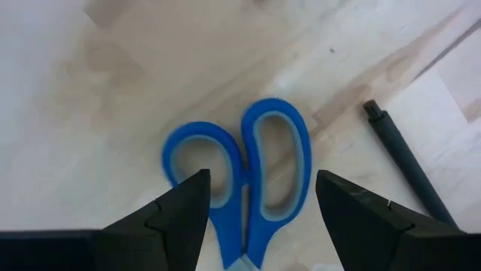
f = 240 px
> how far left or right do the fingers have to go to be in line with the blue-handled scissors near x=266, y=221
Measure in millimeters.
3 mm right
> As viewed from the wrist camera, by how much is the blue-handled scissors near x=266, y=221 above or below the gripper's line, in millimeters?
34 mm down
> How far forward of the tool tip is the blue-handled scissors near x=266, y=221, along the tool axis, in millimeters?
Around 14 mm
